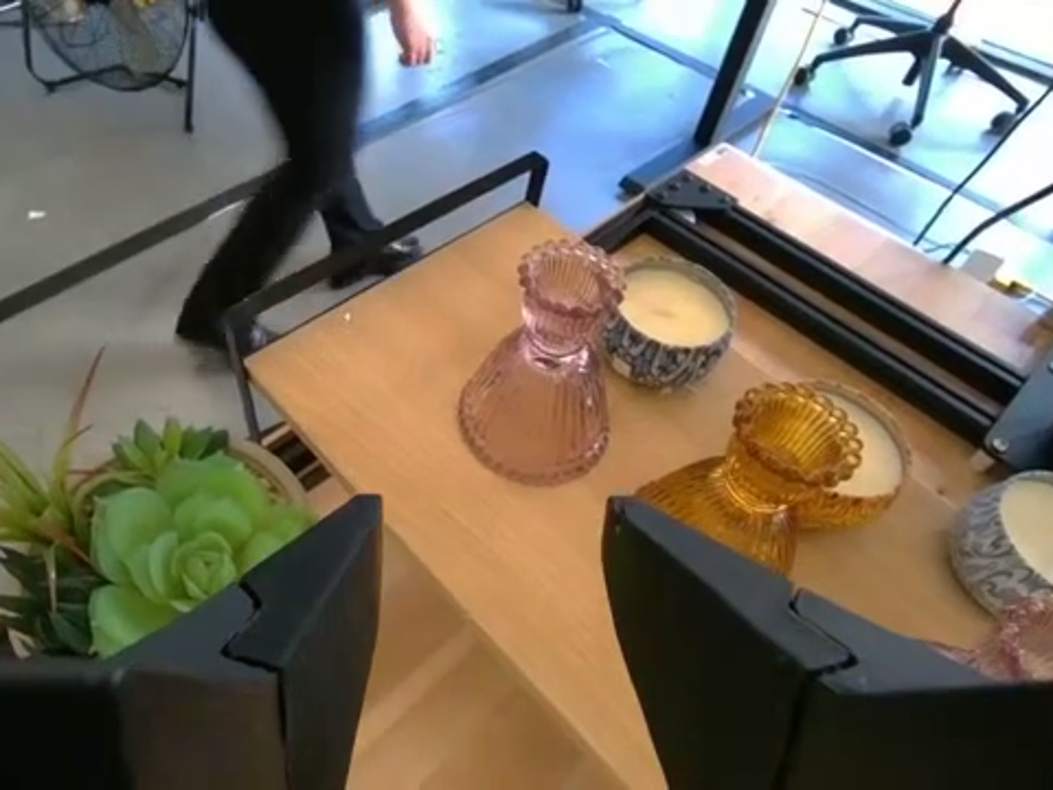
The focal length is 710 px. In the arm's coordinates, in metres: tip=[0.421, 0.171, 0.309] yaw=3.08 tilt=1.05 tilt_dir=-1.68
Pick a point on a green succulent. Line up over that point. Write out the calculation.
Green succulent: at (187, 529)
Going straight down, the gripper lands at: (417, 777)
Offset right in the picture: about -0.091 m
Offset up in the picture: about 0.084 m
Picture right, in the arm's axes = (cos(yaw), sin(yaw)) = (cos(3.08), sin(3.08)) = (-0.998, 0.062)
Picture up, in the arm's axes = (-sin(yaw), cos(yaw)) = (-0.062, -0.998)
Move = offset right * picture right + offset up * picture up = -0.091 * (-0.998, 0.062) + 0.084 * (-0.062, -0.998) = (0.086, -0.089) m
New position = tip + move = (0.421, 0.171) + (0.086, -0.089) = (0.507, 0.082) m
Length of the move = sqrt(0.086^2 + (-0.089)^2) = 0.124 m
Lined up to begin with (within 0.02 m)? 0.124 >= 0.02, so no
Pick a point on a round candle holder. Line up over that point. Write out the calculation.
Round candle holder: at (665, 365)
Going straight down, the gripper lands at: (417, 777)
Offset right in the picture: about 0.111 m
Offset up in the picture: about 0.166 m
Picture right, in the arm's axes = (cos(yaw), sin(yaw)) = (cos(3.08), sin(3.08)) = (-0.998, 0.062)
Picture up, in the arm's axes = (-sin(yaw), cos(yaw)) = (-0.062, -0.998)
Move = offset right * picture right + offset up * picture up = 0.111 * (-0.998, 0.062) + 0.166 * (-0.062, -0.998) = (-0.121, -0.159) m
New position = tip + move = (0.421, 0.171) + (-0.121, -0.159) = (0.300, 0.012) m
Length of the move = sqrt((-0.121)^2 + (-0.159)^2) = 0.200 m
Lined up to begin with (within 0.02 m)? 0.200 >= 0.02, so no
